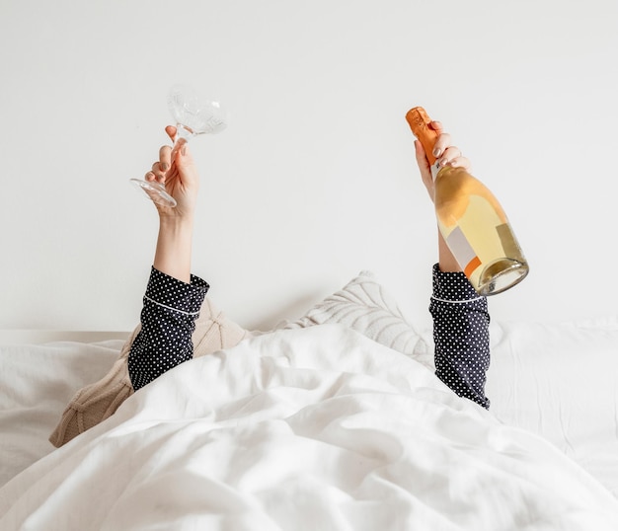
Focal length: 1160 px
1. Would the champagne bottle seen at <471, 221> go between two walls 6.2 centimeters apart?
no
